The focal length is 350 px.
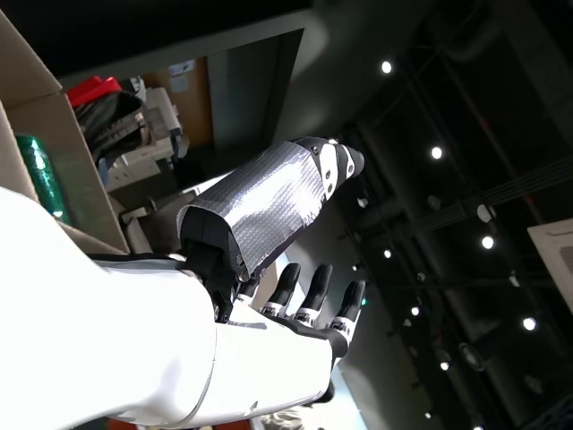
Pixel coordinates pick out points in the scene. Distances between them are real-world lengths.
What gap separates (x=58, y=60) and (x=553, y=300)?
4.393 meters

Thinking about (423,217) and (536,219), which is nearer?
(536,219)

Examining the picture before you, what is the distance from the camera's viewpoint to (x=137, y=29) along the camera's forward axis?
2375 millimetres

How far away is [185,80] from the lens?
3.418m

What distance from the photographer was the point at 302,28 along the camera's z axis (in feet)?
8.886

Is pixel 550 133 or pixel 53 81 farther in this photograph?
pixel 550 133

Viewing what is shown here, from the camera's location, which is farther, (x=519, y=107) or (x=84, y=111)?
(x=519, y=107)

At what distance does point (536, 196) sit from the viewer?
3.021 m

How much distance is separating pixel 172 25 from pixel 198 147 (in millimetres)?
2169

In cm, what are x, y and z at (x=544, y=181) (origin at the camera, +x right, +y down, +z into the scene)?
(210.4, -29.7, 287.1)

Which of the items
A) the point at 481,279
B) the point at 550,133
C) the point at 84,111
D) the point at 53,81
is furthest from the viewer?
the point at 481,279

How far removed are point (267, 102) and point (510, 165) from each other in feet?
8.188

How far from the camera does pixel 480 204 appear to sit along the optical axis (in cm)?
347.9

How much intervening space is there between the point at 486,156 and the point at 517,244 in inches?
35.46

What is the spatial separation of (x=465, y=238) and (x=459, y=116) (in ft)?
4.397

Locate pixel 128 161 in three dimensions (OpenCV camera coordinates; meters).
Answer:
(-1.491, -0.515, 3.236)

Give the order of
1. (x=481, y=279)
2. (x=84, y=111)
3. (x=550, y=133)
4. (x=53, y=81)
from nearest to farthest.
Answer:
(x=53, y=81) < (x=84, y=111) < (x=550, y=133) < (x=481, y=279)

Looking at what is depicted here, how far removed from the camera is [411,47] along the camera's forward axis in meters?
3.473

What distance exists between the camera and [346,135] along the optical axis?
473.8 cm

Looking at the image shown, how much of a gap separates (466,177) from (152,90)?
322.4cm

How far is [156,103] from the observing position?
11.135 feet

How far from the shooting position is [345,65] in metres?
3.360

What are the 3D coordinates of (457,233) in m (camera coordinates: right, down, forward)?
(1.879, 0.180, 3.930)
